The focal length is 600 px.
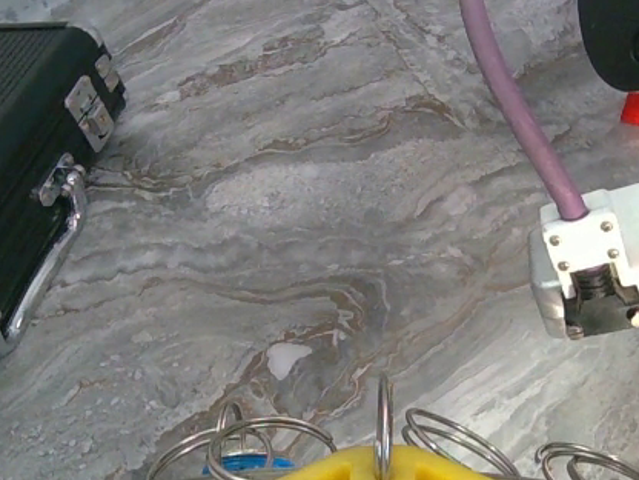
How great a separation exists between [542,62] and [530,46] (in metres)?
0.02

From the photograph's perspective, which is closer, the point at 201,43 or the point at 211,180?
the point at 211,180

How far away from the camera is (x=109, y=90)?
39.4 cm

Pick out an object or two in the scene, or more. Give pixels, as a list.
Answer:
- blue tag [248,465]
- keyring [384,417]

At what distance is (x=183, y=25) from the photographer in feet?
1.64

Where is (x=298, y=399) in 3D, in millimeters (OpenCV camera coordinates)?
(-9, 73, 276)

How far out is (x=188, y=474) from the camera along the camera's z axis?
0.26 meters

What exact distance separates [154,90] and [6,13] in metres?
0.20

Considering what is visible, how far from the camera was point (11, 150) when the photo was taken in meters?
0.32

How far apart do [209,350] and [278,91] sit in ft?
0.67

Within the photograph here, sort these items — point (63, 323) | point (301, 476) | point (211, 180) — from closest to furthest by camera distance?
point (301, 476), point (63, 323), point (211, 180)

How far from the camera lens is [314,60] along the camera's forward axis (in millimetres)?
444

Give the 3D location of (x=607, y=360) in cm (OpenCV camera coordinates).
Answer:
(13.2, 5.5, 26.4)

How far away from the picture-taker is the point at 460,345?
0.28 m

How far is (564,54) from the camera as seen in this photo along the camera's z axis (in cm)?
41.1

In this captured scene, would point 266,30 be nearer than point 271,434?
No

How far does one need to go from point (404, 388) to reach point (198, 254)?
13.9cm

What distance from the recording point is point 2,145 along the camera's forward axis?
31.7 cm
